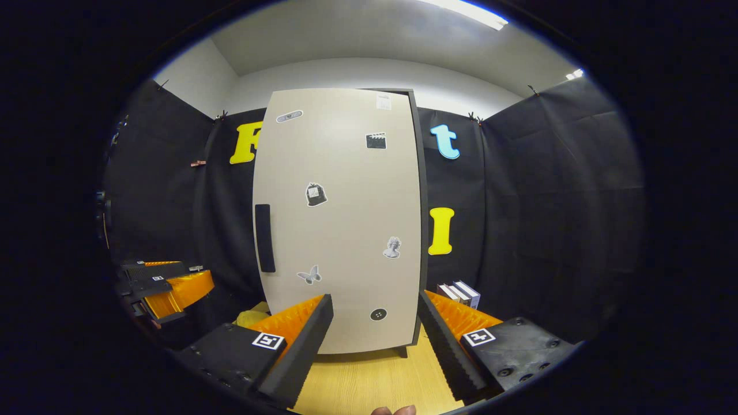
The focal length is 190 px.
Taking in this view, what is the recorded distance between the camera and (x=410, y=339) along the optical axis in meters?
0.36

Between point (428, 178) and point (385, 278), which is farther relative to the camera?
point (428, 178)

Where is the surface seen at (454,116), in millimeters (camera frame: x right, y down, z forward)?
(566, -732, 995)

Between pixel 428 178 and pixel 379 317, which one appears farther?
pixel 428 178

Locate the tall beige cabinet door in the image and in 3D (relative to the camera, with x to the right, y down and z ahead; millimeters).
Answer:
(340, 219), at (-54, 15, 330)

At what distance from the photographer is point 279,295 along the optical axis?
0.29 metres

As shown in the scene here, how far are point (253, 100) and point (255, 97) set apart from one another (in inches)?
1.24

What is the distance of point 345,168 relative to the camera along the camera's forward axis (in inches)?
13.12

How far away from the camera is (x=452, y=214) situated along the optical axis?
94.7 centimetres

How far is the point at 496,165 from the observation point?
87.8cm

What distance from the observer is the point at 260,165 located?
29.2 cm

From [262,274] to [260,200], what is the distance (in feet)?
0.53

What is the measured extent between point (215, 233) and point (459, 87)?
2.08 metres

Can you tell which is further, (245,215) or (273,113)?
(245,215)

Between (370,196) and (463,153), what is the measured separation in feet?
3.00

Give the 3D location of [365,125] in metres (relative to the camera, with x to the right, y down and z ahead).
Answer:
(-0.010, -0.202, 0.345)

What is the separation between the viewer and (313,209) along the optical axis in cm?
31.9

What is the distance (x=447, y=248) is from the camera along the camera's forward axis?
940 mm
